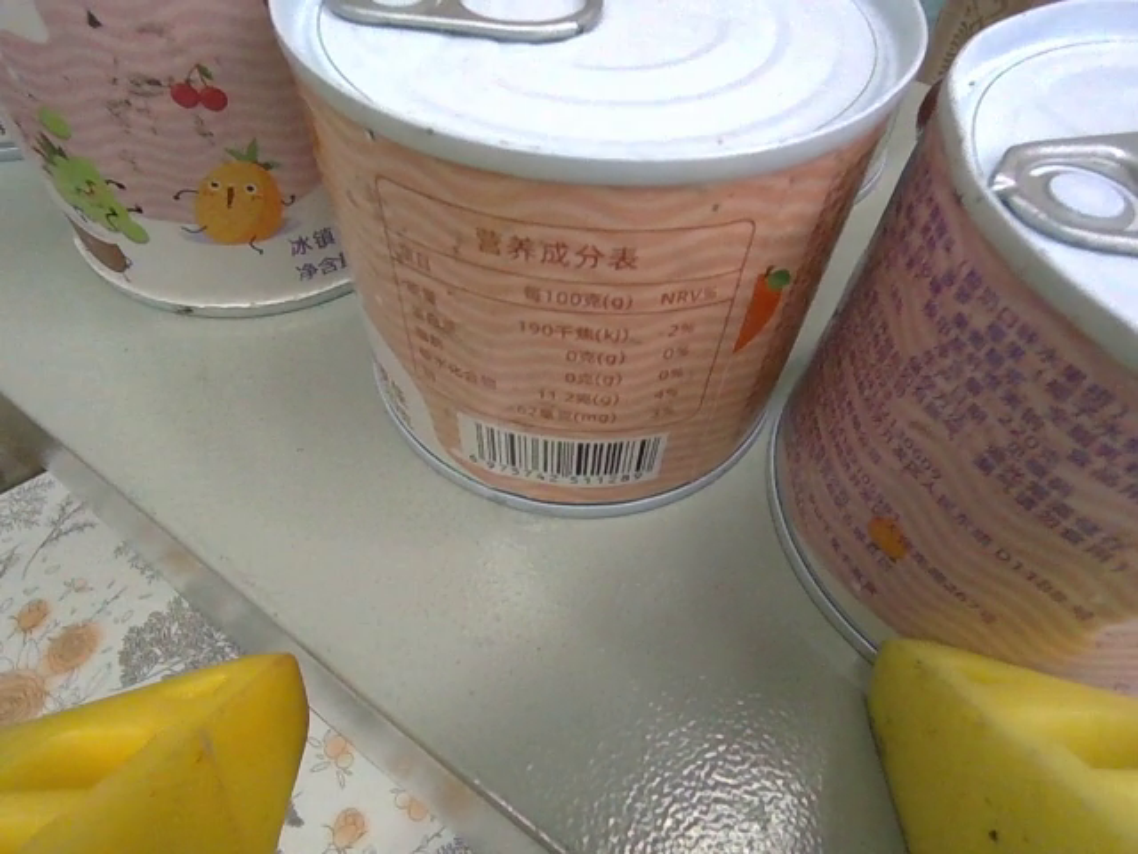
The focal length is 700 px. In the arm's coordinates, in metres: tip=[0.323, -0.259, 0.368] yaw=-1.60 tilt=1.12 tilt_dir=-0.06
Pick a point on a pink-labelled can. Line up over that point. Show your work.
Pink-labelled can: pixel (594, 217)
Spot straight below the gripper: (588, 683)
Gap right in the image ~ -0.002 m
Gap up in the image ~ 0.024 m
Image right, in the arm's axes = (cos(yaw), sin(yaw)) = (cos(-1.60), sin(-1.60)) = (-0.029, -1.000)
Image up, in the arm's axes = (-sin(yaw), cos(yaw)) = (1.000, -0.029)
Move = gap right * image right + gap up * image up = -0.002 * (-0.029, -1.000) + 0.024 * (1.000, -0.029) = (0.024, 0.001) m
New position = tip + move = (0.323, -0.259) + (0.024, 0.001) = (0.347, -0.258) m
Distance to move = sqrt(0.024**2 + 0.001**2) = 0.024 m
Lined up before the move (within 0.02 m)? 0.024 >= 0.02, so no
